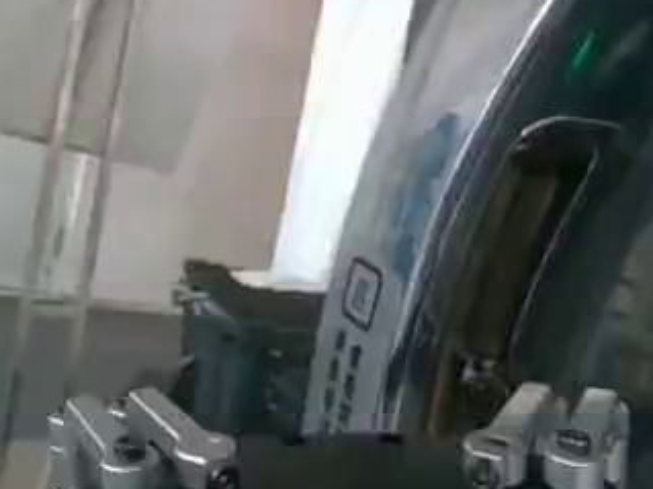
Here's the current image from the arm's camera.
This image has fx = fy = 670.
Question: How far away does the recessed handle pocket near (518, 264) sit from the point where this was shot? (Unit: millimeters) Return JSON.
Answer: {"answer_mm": 206}

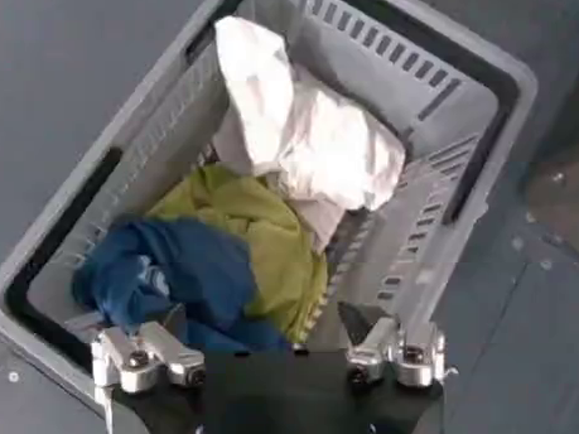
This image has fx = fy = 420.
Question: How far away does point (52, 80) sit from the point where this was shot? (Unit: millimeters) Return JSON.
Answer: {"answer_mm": 514}

